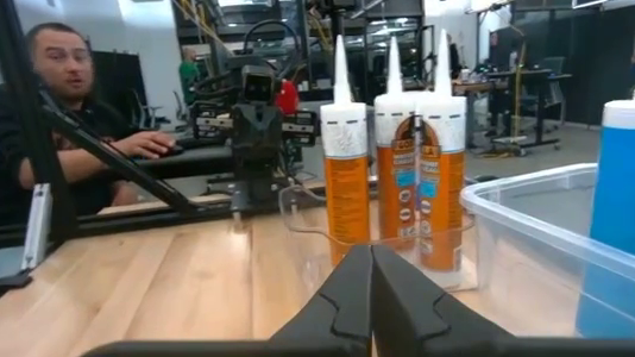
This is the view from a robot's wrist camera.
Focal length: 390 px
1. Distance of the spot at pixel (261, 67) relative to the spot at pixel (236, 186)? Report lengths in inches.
11.8 in
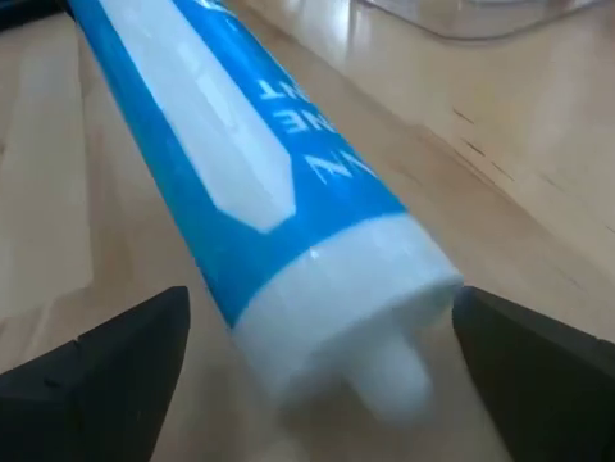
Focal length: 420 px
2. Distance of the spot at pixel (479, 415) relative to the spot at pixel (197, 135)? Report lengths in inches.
3.6 in
